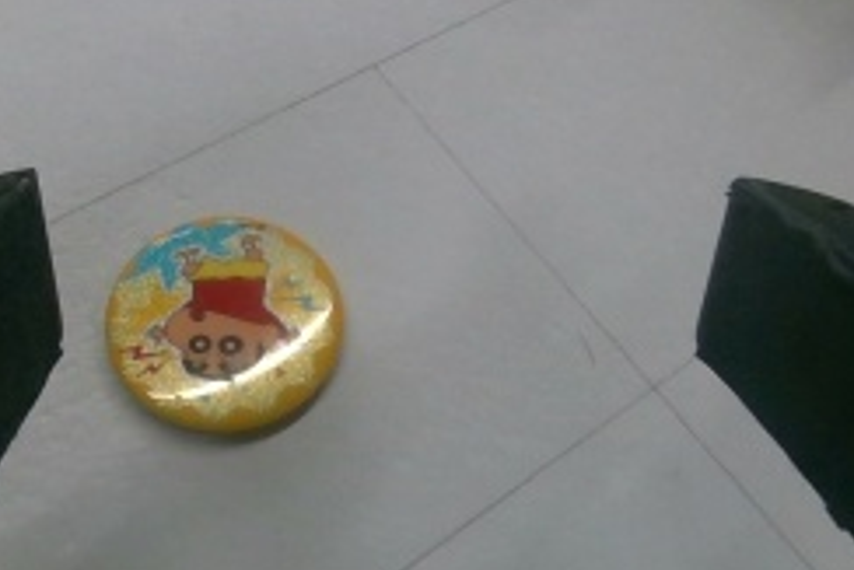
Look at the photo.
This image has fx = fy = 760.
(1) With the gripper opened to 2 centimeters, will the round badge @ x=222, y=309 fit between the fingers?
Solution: no
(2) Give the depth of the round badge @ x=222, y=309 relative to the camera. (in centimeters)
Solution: Depth: 13.9 centimeters.
